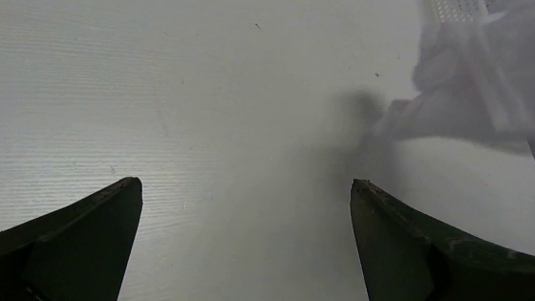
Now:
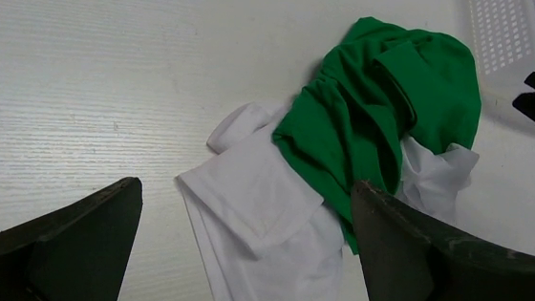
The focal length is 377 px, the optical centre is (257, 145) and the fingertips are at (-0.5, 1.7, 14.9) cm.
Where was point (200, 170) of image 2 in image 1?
[191, 205]
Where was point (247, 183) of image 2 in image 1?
[237, 214]
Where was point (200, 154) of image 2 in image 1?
[190, 190]
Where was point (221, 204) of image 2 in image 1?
[212, 233]
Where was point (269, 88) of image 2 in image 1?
[254, 125]
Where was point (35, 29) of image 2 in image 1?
[40, 89]
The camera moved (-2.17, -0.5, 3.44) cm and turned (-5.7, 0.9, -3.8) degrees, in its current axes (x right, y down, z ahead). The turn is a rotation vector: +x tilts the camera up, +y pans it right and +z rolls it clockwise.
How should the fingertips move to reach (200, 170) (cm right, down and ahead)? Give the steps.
Same point in image 1: (191, 205)
Lens distortion: small
Without the rotation = (191, 205) rotated by (5.7, -0.9, 3.8) degrees = (183, 163)
Disparity in x = 183 - 200 = -17 px
Pixels from centre = 183 - 257 = -74 px
Depth = (focal length × move right - pixels from centre × move ahead) / disparity = (377 × (-2.17) - (-74) × 3.44) / (-17) = (-818.09 - (-254.56)) / (-17) = -563.53 / (-17) = 33.1 cm
Right of the camera = (x - centre x) × depth / focal length = (200 - 257) × 33.1 / 377 = -5.0 cm
Down from the camera = (y - centre y) × depth / focal length = (170 - 145) × 33.1 / 377 = 2.2 cm
From the fingertips = (right, down, depth) - fingertips = (-5.0, 2.2, 33.1) - (-0.5, 1.7, 14.9) = (-4.5, 0.5, 18.2) cm
Between the fingers? no
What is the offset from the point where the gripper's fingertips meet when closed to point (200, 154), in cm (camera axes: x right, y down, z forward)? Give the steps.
Same point in image 1: (190, 190)
Lens distortion: small
Without the rotation = (190, 190) rotated by (5.7, -0.9, 3.8) degrees = (183, 148)
Disparity in x = 183 - 200 = -17 px
Pixels from centre = 183 - 257 = -74 px
Depth = (focal length × move right - pixels from centre × move ahead) / disparity = (377 × (-2.17) - (-74) × 3.44) / (-17) = (-818.09 - (-254.56)) / (-17) = -563.53 / (-17) = 33.1 cm
Right of the camera = (x - centre x) × depth / focal length = (200 - 257) × 33.1 / 377 = -5.0 cm
Down from the camera = (y - centre y) × depth / focal length = (154 - 145) × 33.1 / 377 = 0.8 cm
From the fingertips = (right, down, depth) - fingertips = (-5.0, 0.8, 33.1) - (-0.5, 1.7, 14.9) = (-4.5, -0.9, 18.2) cm
Between the fingers? no
